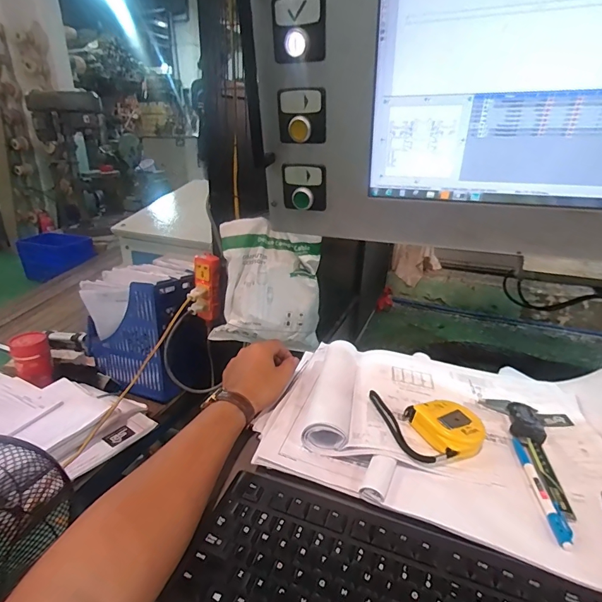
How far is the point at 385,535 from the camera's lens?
36.5 cm

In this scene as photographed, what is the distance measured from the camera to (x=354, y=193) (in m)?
0.53

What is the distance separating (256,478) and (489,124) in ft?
1.48

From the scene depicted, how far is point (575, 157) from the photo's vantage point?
44.0 cm

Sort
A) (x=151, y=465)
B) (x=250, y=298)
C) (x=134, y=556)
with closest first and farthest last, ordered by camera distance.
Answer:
(x=134, y=556) < (x=151, y=465) < (x=250, y=298)

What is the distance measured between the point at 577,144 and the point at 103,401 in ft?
3.31

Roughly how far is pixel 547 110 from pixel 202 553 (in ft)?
1.77

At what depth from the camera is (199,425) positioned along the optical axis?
44.9 cm

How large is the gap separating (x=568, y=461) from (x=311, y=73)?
20.32 inches

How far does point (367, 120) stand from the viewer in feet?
1.59

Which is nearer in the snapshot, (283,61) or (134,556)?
(134,556)

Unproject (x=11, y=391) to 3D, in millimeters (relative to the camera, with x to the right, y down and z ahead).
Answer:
(-761, 237, 1000)

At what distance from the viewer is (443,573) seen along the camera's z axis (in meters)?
0.33

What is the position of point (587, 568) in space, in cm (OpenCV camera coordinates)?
(23.5, 22.1, 33.6)

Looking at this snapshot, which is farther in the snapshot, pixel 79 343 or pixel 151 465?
pixel 79 343

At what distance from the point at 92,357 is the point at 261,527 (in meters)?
1.04

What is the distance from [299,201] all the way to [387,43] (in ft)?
0.64

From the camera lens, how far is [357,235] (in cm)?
56.2

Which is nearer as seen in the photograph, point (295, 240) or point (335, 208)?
point (335, 208)

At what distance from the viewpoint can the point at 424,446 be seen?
44.7cm

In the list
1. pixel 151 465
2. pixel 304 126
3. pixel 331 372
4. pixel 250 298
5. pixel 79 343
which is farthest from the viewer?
pixel 79 343

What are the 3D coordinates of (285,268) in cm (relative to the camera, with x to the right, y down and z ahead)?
(-3.4, -6.5, 82.5)

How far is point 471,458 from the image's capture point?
0.45 metres
